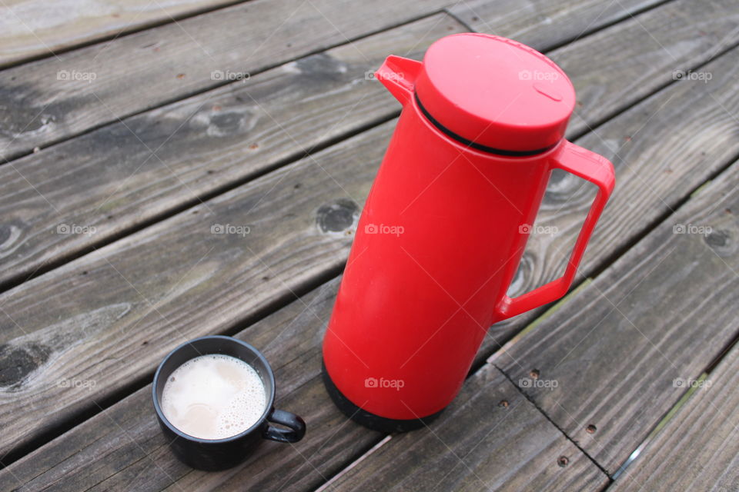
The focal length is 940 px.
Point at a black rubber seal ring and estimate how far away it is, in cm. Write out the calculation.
Position in the image: (472, 143)
Edges: (418, 108), (550, 149)
Size in pixels = sqrt((550 - 418)^2 + (149 - 108)^2) = 138 px
Actual size ≈ 8.5 cm
Distance from the camera = focal length * actual size / size in pixels = 940 * 8.5 / 138 = 57.9 cm
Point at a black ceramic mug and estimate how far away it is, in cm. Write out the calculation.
Position in the image: (241, 440)
Edges: (175, 349), (255, 446)
Size in pixels = sqrt((255 - 175)^2 + (446 - 349)^2) = 126 px
Actual size ≈ 9.2 cm
Distance from the camera = focal length * actual size / size in pixels = 940 * 9.2 / 126 = 68.6 cm
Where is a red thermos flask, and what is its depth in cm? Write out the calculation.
Position in the image: (449, 224)
Edges: (372, 427), (520, 46)
Size in pixels = sqrt((520 - 372)^2 + (427 - 46)^2) = 409 px
Actual size ≈ 27.0 cm
Distance from the camera = focal length * actual size / size in pixels = 940 * 27.0 / 409 = 62.1 cm
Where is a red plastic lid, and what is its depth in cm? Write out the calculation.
Position in the image: (494, 93)
Edges: (422, 68), (568, 118)
Size in pixels = sqrt((568 - 422)^2 + (118 - 68)^2) = 154 px
Actual size ≈ 9.5 cm
Distance from the camera = focal length * actual size / size in pixels = 940 * 9.5 / 154 = 58.0 cm
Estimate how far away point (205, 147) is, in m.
0.929
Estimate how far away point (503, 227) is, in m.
0.615
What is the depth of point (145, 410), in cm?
73.2
